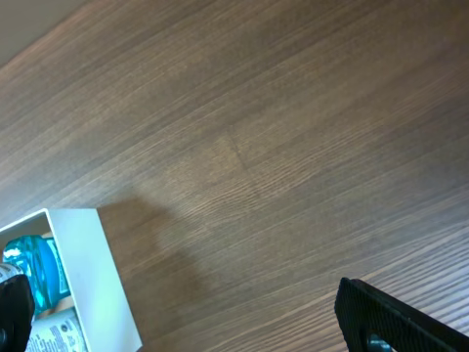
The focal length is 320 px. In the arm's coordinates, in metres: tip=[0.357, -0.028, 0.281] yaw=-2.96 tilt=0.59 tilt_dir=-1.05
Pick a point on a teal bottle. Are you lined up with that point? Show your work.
Teal bottle: at (31, 253)
Where the gripper would land: (248, 234)
Error right in the picture ≈ -0.199 m
Error up in the picture ≈ -0.014 m
Picture right, in the arm's axes = (cos(yaw), sin(yaw)) = (cos(-2.96), sin(-2.96)) = (-0.984, -0.181)
Picture up, in the arm's axes = (-sin(yaw), cos(yaw)) = (0.181, -0.984)
Move = error right * picture right + error up * picture up = -0.199 * (-0.984, -0.181) + (-0.014) * (0.181, -0.984) = (0.193, 0.050) m
New position = tip + move = (0.357, -0.028) + (0.193, 0.050) = (0.550, 0.022) m
Length of the move = sqrt(0.193^2 + 0.050^2) = 0.199 m
Lined up (within 0.02 m)? 0.199 >= 0.02, so no
